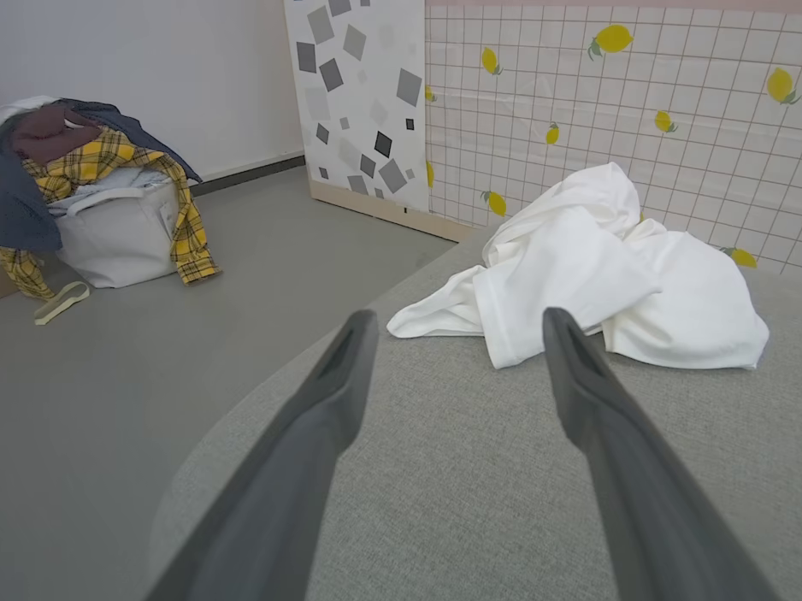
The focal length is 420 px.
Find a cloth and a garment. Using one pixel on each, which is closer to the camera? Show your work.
Cloth: pixel (594, 263), depth ≈ 30.0 cm
Garment: pixel (44, 138), depth ≈ 89.4 cm
Compare the depths: 30.0 < 89.4
Closer: cloth
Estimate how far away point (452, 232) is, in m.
1.257
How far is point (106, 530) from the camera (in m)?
0.594
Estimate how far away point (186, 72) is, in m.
1.419
